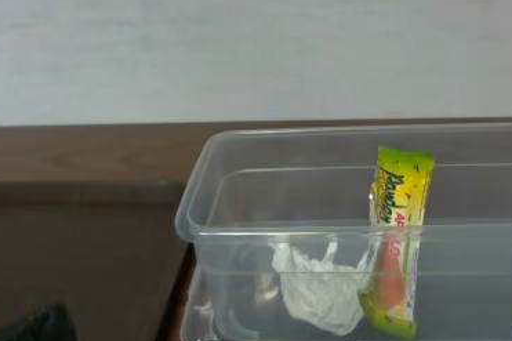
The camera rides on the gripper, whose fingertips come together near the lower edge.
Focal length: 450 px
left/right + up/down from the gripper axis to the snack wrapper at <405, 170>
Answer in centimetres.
Right 8.5 cm / down 6.2 cm
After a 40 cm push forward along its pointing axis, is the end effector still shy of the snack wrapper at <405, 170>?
No
